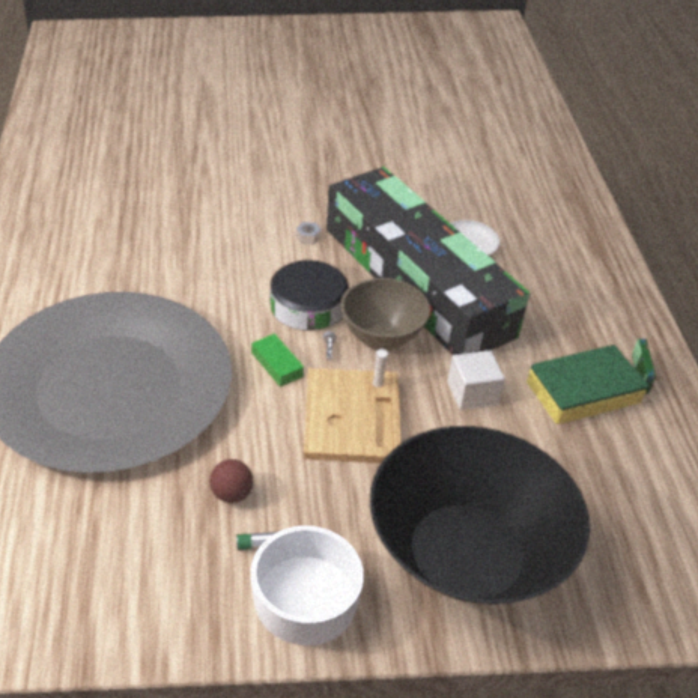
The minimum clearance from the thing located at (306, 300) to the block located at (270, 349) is 2.7 cm.
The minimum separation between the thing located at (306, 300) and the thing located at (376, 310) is 0.8 cm.
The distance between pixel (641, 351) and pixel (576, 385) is 9.0 cm.
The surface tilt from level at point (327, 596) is 0 deg.
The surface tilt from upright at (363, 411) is 90 deg.
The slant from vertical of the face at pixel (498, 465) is 32 deg.
